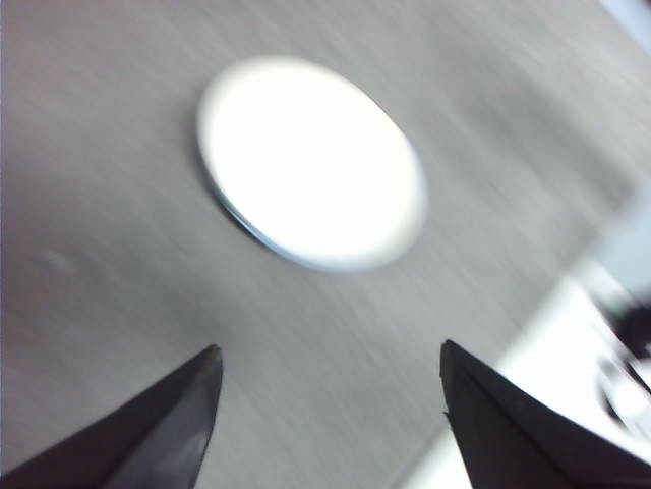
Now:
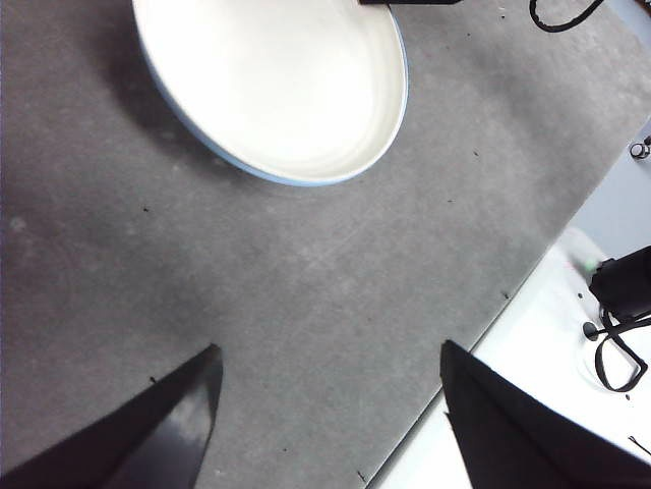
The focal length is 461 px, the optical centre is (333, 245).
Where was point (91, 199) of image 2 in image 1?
[129, 237]
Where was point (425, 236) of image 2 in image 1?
[442, 271]
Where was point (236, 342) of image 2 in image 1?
[259, 374]
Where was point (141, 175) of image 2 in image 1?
[176, 214]
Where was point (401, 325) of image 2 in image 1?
[417, 359]
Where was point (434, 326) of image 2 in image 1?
hidden
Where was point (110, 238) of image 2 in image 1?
[146, 274]
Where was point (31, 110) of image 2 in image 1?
[77, 154]
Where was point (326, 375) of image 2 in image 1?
[343, 407]
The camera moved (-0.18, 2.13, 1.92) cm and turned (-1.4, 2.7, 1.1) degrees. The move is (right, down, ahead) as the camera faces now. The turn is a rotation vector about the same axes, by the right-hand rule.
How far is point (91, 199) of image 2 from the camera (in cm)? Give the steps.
In image 1: (129, 237)
Lens distortion: small
Corrected for the turn = (129, 237) rotated by (1.4, -2.7, -1.1) degrees = (102, 230)
Shift in y = 230 - 199 = 31 px
Pixels from centre = 230 - 245 = -15 px
Depth = (focal length × move down - pixels from centre × move ahead) / shift = (461 × 2.13 - (-15) × 1.92) / 31 = (981.93 - (-28.8)) / 31 = 1010.73 / 31 = 32.6 cm
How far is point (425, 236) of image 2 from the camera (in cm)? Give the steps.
In image 1: (442, 271)
Lens distortion: small
Corrected for the turn = (442, 271) rotated by (1.4, -2.7, -1.1) degrees = (420, 258)
Shift in y = 258 - 236 = 22 px
Pixels from centre = 258 - 245 = 13 px
Depth = (focal length × move down - pixels from centre × move ahead) / shift = (461 × 2.13 - 13 × 1.92) / 22 = (981.93 - 24.96) / 22 = 956.97 / 22 = 43.5 cm
